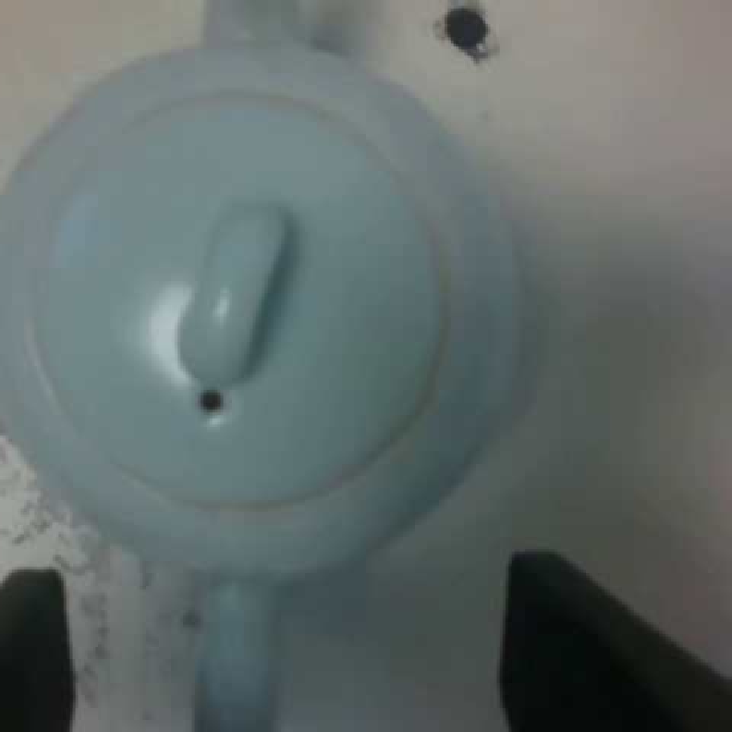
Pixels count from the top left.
**Question:** Relative to the gripper, where exactly is the teapot near column 241, row 298: left/right, above/below, ahead/behind in mm?
**Answer:** left by 5 mm / up by 45 mm / back by 8 mm

